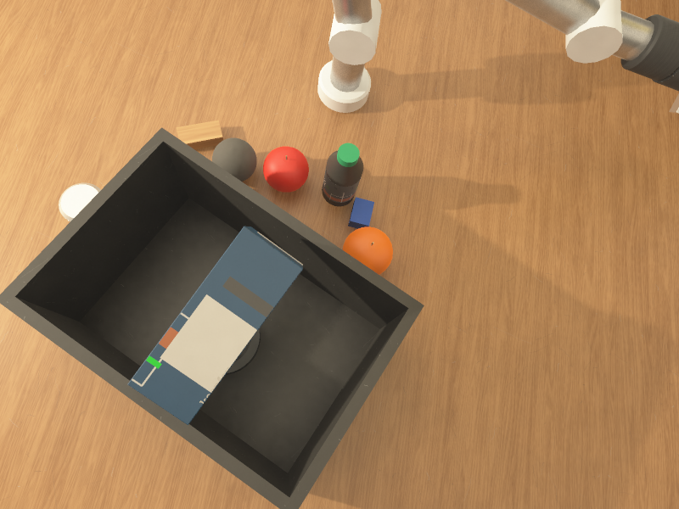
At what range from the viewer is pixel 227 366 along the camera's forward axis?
0.479 meters

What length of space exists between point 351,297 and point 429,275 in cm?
15.6

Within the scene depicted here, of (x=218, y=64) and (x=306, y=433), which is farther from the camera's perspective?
(x=218, y=64)

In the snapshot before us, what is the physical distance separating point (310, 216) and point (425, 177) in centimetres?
20.7

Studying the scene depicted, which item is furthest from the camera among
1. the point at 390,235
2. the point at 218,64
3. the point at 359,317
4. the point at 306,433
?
the point at 218,64

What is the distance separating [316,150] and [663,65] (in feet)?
1.643

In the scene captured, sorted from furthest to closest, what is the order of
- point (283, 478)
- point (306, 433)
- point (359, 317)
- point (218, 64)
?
point (218, 64) → point (359, 317) → point (306, 433) → point (283, 478)

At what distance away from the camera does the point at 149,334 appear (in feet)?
2.167

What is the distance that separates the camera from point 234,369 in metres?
0.637

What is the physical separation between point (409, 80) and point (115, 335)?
0.636 m

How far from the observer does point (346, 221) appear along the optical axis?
748 millimetres

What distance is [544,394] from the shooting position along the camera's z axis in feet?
2.309

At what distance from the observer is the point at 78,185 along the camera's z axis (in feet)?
1.892

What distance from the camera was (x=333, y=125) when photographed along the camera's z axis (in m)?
0.797

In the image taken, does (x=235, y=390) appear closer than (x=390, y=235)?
Yes

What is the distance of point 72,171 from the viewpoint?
720mm

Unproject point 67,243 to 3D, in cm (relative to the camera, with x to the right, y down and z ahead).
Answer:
(-30.0, -1.3, 52.1)

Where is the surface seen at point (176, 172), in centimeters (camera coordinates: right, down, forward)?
(-22.2, -11.1, 64.3)

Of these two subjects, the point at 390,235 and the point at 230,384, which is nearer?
the point at 230,384

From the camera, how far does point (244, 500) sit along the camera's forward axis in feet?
2.023

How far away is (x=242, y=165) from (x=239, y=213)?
10.0 cm

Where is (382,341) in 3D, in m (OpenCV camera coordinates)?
(0.052, 0.106, 0.576)

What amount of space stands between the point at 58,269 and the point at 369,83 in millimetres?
540
